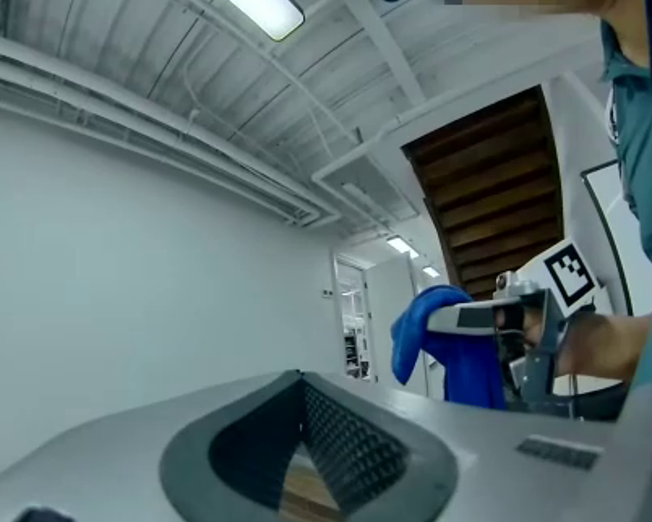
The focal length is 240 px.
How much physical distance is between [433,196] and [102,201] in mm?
2609

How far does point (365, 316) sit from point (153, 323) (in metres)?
2.906

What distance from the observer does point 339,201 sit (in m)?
2.763

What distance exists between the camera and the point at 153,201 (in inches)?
54.36

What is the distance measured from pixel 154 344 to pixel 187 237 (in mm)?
754

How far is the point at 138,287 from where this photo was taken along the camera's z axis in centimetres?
119.9

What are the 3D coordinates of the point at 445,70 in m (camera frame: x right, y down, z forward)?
(0.895, -1.355, 1.422)

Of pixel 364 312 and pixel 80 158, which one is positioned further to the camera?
pixel 364 312

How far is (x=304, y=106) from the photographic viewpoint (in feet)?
5.163

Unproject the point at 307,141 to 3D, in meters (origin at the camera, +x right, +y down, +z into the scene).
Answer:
(-0.142, -1.001, 1.915)

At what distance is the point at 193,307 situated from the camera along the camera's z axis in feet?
4.829

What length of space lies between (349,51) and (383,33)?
11.26 inches

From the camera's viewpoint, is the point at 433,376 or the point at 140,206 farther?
the point at 433,376

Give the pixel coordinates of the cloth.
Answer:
[438,341]

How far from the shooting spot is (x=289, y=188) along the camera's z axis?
6.398ft

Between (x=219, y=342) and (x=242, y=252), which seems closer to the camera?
(x=219, y=342)

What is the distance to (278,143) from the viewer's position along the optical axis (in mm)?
1874

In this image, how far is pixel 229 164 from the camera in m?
1.603
